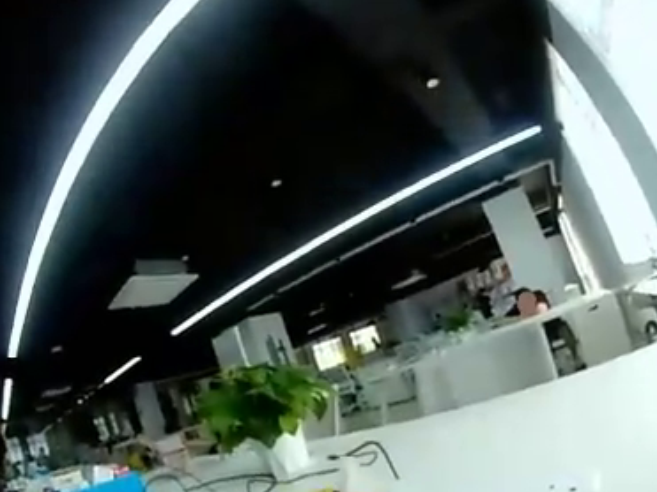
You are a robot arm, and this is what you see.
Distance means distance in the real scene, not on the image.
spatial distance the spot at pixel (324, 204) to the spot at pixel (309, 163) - 0.79 metres.
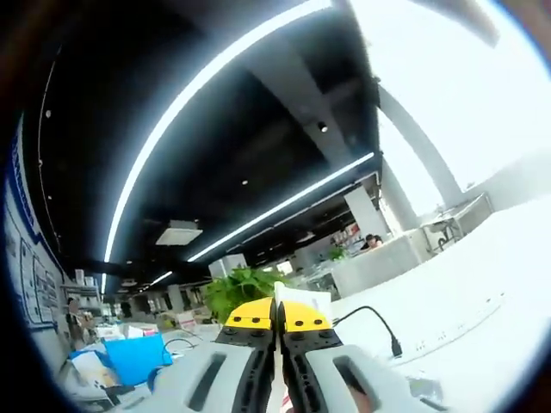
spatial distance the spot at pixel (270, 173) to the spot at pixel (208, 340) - 2.89 metres.
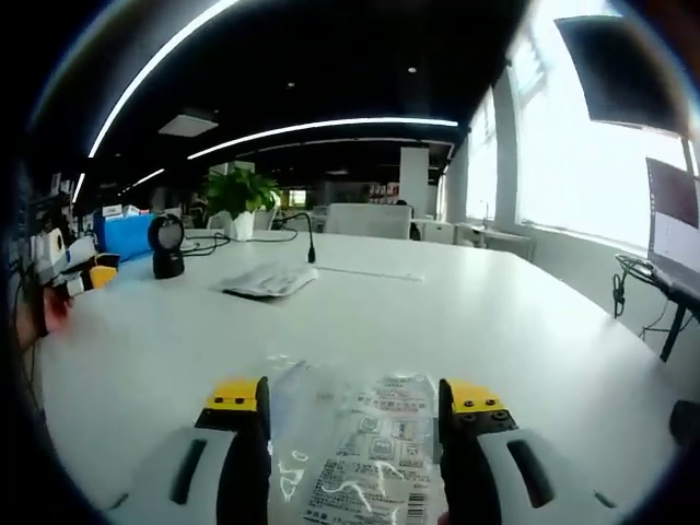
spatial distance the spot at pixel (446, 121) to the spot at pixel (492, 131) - 1.30 metres.
